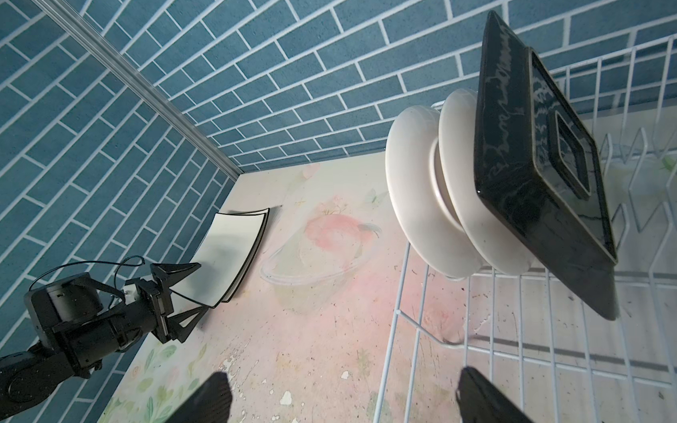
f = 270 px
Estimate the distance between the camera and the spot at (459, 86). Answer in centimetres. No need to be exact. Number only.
45
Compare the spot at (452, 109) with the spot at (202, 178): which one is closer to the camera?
spot at (452, 109)
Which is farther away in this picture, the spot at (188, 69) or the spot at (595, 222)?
spot at (188, 69)
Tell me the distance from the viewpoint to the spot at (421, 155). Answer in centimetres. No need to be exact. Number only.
29
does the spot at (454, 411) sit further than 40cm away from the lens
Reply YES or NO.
NO
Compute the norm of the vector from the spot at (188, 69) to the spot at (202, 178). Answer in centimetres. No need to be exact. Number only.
31
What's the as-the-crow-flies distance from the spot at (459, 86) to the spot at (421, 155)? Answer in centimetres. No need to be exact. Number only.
23
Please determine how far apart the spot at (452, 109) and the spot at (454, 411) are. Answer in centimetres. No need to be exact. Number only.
30
